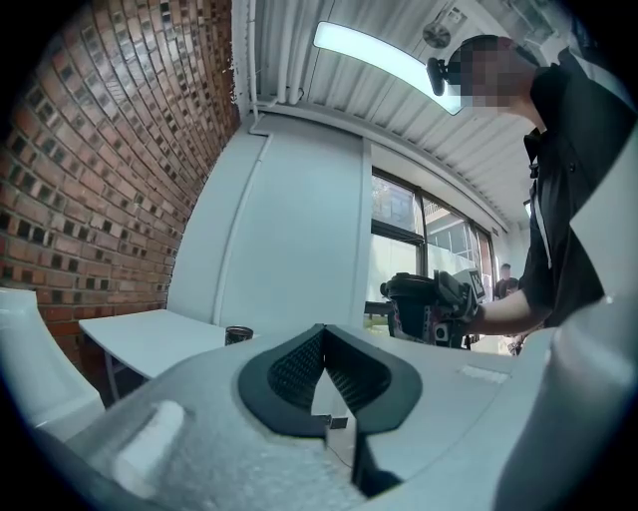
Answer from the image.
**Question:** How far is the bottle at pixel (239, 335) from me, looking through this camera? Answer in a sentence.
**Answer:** It's 0.4 meters away.

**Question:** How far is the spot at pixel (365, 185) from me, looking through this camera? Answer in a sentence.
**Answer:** It's 1.2 meters away.

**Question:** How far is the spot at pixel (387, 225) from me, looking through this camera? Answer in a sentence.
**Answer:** It's 1.5 meters away.

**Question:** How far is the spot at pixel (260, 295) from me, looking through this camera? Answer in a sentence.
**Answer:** It's 0.9 meters away.

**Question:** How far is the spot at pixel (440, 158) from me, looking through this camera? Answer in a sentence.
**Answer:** It's 1.5 meters away.

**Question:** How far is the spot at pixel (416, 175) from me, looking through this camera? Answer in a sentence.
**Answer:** It's 1.7 meters away.

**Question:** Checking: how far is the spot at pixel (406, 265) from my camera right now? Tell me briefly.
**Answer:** Somewhere near 1.6 meters.

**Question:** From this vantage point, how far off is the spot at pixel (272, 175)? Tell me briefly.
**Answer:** Around 1.1 meters.

